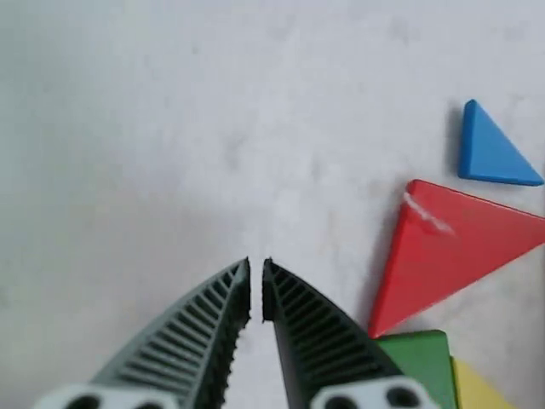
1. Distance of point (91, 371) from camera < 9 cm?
no
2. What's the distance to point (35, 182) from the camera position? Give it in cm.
approx. 16 cm
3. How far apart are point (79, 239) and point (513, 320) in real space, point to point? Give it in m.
approx. 0.18 m
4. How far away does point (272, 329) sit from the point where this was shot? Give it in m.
approx. 0.15 m
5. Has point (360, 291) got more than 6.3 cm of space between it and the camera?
yes
